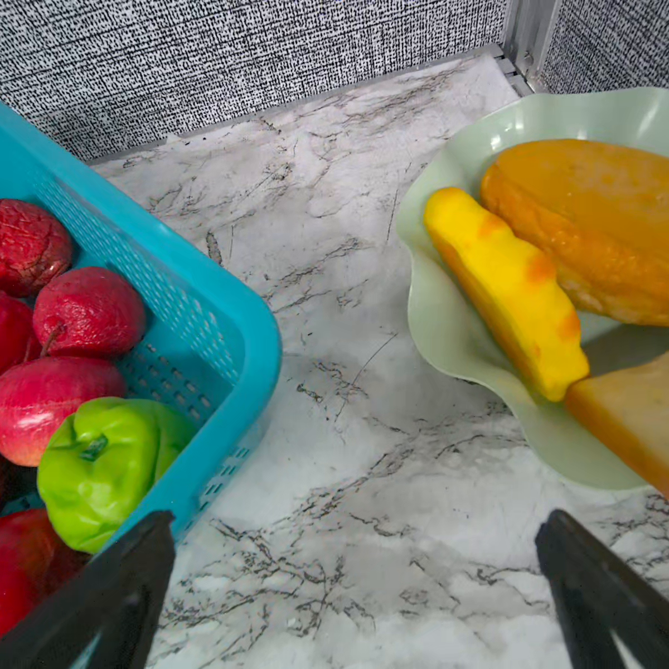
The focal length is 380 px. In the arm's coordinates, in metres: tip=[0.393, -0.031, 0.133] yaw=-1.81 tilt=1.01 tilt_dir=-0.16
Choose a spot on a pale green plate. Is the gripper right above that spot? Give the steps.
Pale green plate: pixel (437, 347)
Going straight down, the gripper lands at: (389, 557)
Error right in the picture ≈ 0.031 m
Error up in the picture ≈ 0.086 m
Picture right, in the arm's axes = (cos(yaw), sin(yaw)) = (cos(-1.81), sin(-1.81)) = (-0.237, -0.972)
Picture up, in the arm's axes = (-sin(yaw), cos(yaw)) = (0.972, -0.237)
Move = error right · picture right + error up · picture up = 0.031 · (-0.237, -0.972) + 0.086 · (0.972, -0.237) = (0.076, -0.051) m
New position = tip + move = (0.393, -0.031) + (0.076, -0.051) = (0.469, -0.082) m
Distance to move = √(0.076² + (-0.051)²) = 0.092 m
Lined up (within 0.02 m)? 0.092 ≥ 0.02, so no
